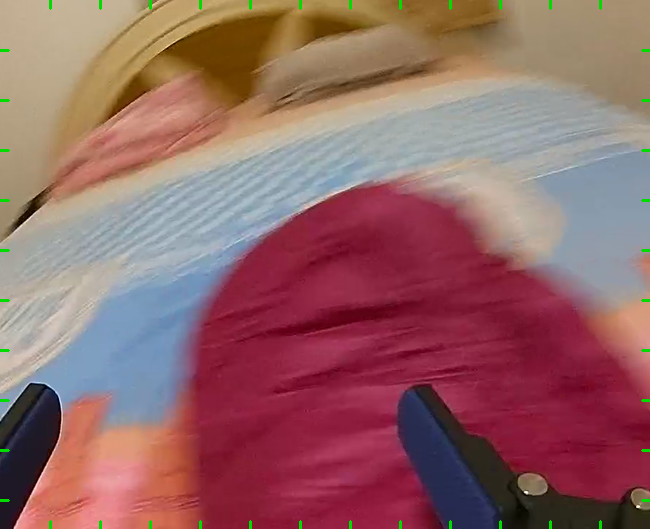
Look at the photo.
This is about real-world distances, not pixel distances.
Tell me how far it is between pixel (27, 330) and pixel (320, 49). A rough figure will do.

About 125 centimeters apart.

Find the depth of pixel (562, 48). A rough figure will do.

About 166 centimeters from the camera.

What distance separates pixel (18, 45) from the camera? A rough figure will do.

145 centimeters, roughly.

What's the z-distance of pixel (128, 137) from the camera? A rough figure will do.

Its depth is about 127 centimeters.

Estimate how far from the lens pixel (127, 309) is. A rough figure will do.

It's 52 centimeters away.

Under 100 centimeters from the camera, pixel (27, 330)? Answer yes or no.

Yes

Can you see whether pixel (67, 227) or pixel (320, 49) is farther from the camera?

Pixel (320, 49) lies farther out.

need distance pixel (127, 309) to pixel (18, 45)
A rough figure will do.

Around 174 centimeters.

